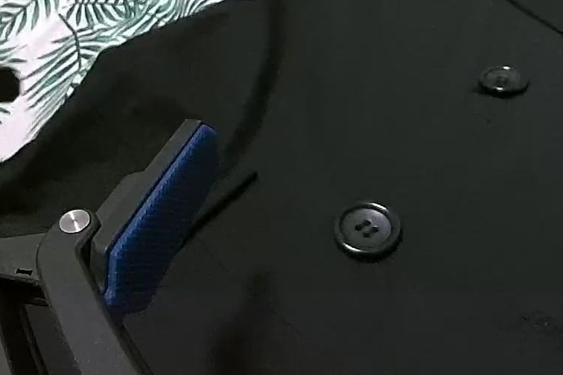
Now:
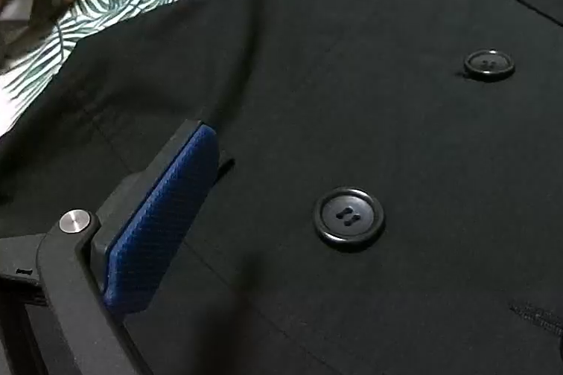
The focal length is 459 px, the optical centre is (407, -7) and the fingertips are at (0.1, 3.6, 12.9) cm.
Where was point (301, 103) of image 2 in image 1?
[320, 118]
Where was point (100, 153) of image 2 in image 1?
[126, 166]
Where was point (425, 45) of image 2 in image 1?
[441, 60]
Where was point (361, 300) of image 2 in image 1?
[379, 308]
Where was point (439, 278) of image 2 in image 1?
[453, 288]
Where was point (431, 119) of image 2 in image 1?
[446, 134]
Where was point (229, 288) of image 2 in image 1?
[252, 295]
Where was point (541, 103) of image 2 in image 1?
[553, 120]
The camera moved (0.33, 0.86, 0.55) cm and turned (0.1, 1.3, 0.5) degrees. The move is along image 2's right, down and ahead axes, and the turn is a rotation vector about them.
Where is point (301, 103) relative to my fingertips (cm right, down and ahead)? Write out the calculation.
Same point in image 1: (320, 118)
Lens distortion: small
With the camera's turn undone = (320, 118) rotated by (-0.1, -1.3, -0.5) degrees = (310, 120)
Shift in y = 120 - 103 = 17 px
Pixels from centre = 120 - (-7) = 127 px
Depth = (focal length · move down - pixels from centre · move ahead) / shift = (459 · 0.86 - 127 · 0.55) / 17 = (394.74 - 69.85) / 17 = 324.89 / 17 = 19.1 cm
Right of the camera ≈ -4.6 cm
Down from the camera ≈ 4.8 cm
From the fingertips = (right, down, depth) - fingertips = (-4.6, 4.8, 19.1) - (0.1, 3.6, 12.9) = (-4.7, 1.2, 6.2) cm
Between the fingers? no
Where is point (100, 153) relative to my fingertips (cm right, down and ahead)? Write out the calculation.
Same point in image 1: (126, 166)
Lens distortion: too large to triangulate
Depth by eye ≈ 15.0 cm
Right of the camera ≈ -12.7 cm
Down from the camera ≈ 6.6 cm
From the fingertips = (right, down, depth) - fingertips = (-12.7, 6.6, 15.0) - (0.1, 3.6, 12.9) = (-12.8, 3.0, 2.1) cm
Between the fingers? no
